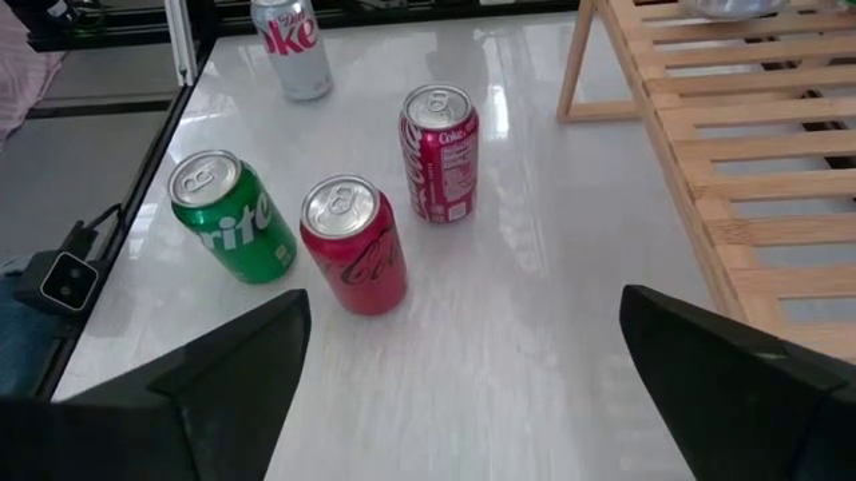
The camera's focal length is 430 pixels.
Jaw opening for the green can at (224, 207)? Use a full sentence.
The width across the green can at (224, 207) works out to 6.5 cm.
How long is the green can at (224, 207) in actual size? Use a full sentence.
In real life, the green can at (224, 207) is about 12.5 cm long.
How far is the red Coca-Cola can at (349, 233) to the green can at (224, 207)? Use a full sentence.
The distance from the red Coca-Cola can at (349, 233) to the green can at (224, 207) is 10.3 cm.
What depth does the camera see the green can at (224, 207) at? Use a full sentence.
The depth at the green can at (224, 207) is 31.1 cm.
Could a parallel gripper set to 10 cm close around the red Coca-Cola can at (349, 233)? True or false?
True.
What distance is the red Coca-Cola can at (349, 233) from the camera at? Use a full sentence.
Measured from the camera, the red Coca-Cola can at (349, 233) is 28.1 cm away.
